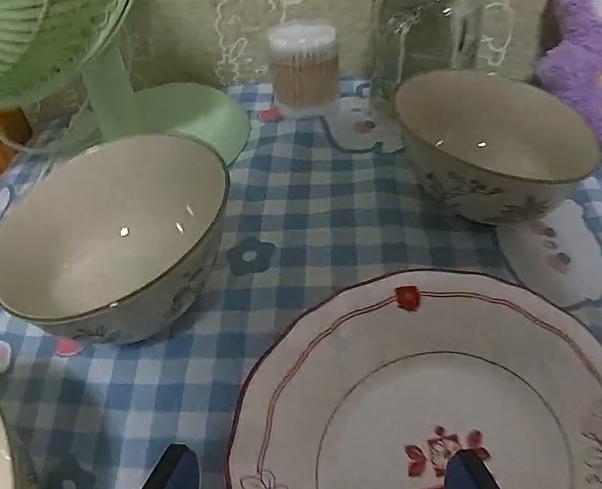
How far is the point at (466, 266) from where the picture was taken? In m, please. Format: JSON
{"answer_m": 0.248}
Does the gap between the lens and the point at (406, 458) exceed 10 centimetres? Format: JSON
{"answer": true}
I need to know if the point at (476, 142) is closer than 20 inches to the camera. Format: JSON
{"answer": true}
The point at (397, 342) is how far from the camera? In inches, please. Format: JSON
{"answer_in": 7.8}
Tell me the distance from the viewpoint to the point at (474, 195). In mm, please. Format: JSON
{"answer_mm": 218}
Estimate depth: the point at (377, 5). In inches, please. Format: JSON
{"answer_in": 11.6}
